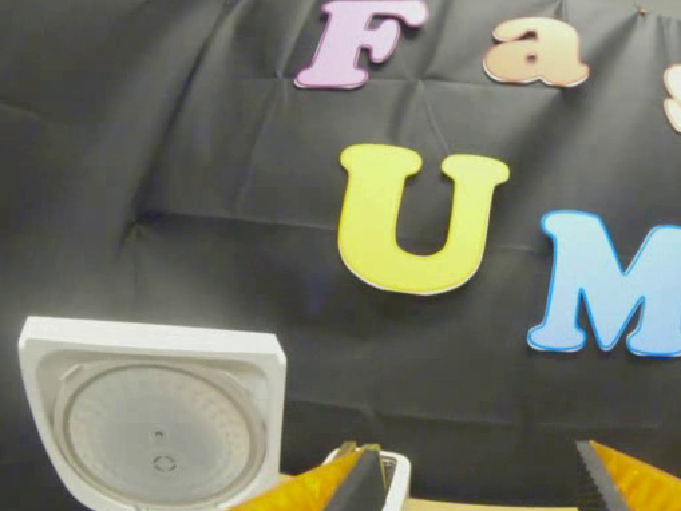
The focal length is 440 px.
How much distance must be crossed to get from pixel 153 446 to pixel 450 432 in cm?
61.1

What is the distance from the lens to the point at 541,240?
0.773m

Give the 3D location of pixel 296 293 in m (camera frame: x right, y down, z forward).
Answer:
(-0.094, 0.088, 0.886)

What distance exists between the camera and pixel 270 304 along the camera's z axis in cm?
89.4

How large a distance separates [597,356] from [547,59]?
2.558 feet

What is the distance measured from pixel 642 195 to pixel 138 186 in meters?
1.155

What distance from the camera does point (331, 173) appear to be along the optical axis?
910mm

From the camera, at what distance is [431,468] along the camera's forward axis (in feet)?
2.540

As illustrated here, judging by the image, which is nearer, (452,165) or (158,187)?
(452,165)

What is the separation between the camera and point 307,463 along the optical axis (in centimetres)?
83.0

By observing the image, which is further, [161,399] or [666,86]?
[666,86]

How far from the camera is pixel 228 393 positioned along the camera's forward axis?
38.8 centimetres

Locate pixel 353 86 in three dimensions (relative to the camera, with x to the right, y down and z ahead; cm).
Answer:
(0.9, -44.7, 93.8)

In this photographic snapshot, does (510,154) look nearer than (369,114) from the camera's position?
Yes

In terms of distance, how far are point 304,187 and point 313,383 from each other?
0.464 m

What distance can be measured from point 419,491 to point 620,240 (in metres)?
0.745

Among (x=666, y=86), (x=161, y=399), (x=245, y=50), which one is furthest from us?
(x=245, y=50)

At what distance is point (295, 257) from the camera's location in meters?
0.898

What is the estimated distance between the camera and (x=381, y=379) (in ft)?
2.701

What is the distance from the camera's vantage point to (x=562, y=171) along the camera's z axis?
776 millimetres

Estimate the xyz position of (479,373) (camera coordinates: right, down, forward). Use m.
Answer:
(0.262, 0.265, 0.771)

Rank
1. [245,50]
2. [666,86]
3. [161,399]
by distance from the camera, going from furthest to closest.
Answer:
1. [245,50]
2. [666,86]
3. [161,399]

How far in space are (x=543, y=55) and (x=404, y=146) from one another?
1.409 feet
